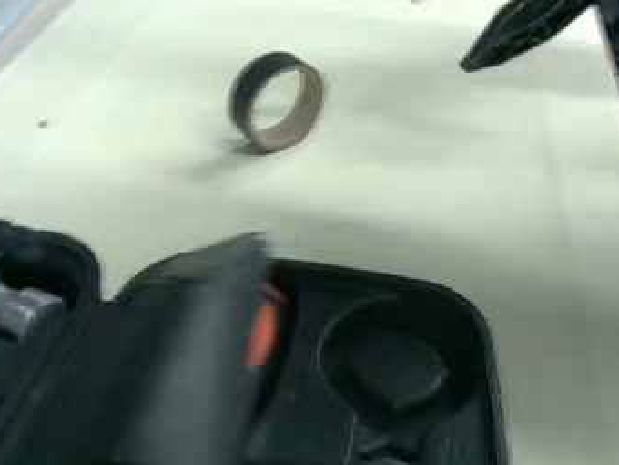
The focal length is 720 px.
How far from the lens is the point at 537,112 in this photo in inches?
16.57

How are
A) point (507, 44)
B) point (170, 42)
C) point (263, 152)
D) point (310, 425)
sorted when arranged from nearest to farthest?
point (310, 425) → point (507, 44) → point (263, 152) → point (170, 42)

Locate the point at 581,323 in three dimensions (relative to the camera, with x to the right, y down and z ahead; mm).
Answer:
(114, 38, 290)

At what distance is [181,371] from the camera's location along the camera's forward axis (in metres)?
0.074

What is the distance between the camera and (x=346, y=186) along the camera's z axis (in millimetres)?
360

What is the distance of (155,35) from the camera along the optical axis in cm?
48.4

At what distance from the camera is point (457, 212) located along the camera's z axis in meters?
0.346

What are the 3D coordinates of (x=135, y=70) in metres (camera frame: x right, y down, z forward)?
(-0.103, -0.098, 0.447)

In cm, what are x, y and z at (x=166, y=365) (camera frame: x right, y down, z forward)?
(-1.4, 1.3, 7.3)

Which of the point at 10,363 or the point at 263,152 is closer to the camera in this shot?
the point at 10,363

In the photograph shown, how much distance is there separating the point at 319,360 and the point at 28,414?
0.298ft

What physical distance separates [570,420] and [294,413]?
10.2cm

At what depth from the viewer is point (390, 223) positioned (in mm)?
340

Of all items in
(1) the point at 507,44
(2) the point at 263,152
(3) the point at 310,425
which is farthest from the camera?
(2) the point at 263,152

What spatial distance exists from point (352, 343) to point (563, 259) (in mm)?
120

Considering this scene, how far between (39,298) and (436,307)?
0.142 metres

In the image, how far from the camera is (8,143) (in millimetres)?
387

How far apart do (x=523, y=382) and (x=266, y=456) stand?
4.11 inches

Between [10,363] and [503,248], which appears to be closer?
[10,363]

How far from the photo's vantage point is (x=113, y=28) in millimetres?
489

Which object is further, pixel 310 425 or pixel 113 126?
pixel 113 126

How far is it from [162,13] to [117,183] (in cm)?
19.4

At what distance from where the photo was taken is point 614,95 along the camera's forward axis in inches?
17.31
